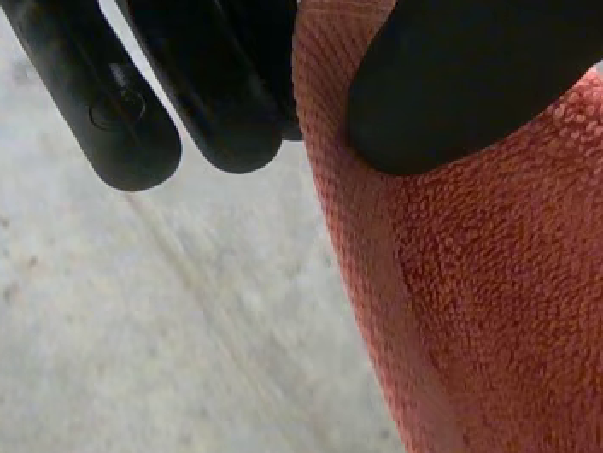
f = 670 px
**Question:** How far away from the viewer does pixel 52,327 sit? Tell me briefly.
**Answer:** The z-distance from the camera to pixel 52,327 is 0.724 m.

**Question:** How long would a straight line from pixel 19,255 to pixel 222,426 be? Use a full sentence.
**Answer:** The actual distance between pixel 19,255 and pixel 222,426 is close to 0.297 m.

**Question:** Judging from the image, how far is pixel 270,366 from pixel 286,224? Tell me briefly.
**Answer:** The Euclidean distance from pixel 270,366 to pixel 286,224 measures 0.172 m.

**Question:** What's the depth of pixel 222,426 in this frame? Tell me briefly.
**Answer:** Measured from the camera, pixel 222,426 is 0.693 m away.

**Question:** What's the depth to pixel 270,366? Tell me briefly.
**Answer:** In camera coordinates, pixel 270,366 has a depth of 0.726 m.

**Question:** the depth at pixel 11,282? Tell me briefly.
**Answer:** Judging by eye, pixel 11,282 is 0.742 m from the camera.

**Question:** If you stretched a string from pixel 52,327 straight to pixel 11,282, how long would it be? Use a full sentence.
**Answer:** A straight line from pixel 52,327 to pixel 11,282 would be 0.072 m long.

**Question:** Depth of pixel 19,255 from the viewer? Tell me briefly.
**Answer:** Pixel 19,255 is at a depth of 0.758 m.

